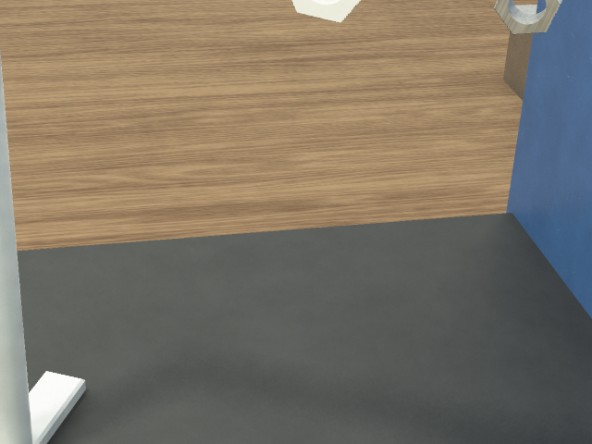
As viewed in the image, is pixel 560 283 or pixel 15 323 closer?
pixel 15 323

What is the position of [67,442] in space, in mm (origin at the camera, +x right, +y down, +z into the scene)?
(-151, 146, 806)

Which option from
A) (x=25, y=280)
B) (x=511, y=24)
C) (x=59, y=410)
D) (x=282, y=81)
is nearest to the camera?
(x=511, y=24)

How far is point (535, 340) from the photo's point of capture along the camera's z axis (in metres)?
0.931

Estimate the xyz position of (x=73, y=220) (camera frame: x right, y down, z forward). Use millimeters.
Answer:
(-504, -3, 2762)

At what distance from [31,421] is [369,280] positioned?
0.312 meters

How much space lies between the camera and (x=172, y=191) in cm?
290.2

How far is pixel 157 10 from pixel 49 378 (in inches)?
126.11

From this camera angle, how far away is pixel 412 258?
1027 mm

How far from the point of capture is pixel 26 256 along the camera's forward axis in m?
1.003

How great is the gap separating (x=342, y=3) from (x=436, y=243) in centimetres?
49.9

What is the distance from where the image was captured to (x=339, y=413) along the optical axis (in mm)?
845

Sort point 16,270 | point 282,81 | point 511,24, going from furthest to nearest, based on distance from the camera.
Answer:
point 282,81 > point 16,270 > point 511,24

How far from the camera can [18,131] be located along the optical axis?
10.296 feet

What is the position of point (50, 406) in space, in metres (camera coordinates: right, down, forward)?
(-0.165, 0.124, 0.819)

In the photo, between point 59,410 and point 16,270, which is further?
point 59,410

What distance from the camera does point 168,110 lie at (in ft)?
10.789

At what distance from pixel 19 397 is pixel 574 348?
41.8 centimetres

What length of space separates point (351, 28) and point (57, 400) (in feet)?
10.363

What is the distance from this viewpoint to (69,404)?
2.719ft

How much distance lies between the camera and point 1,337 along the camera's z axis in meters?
0.725

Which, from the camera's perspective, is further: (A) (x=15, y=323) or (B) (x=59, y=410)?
(B) (x=59, y=410)
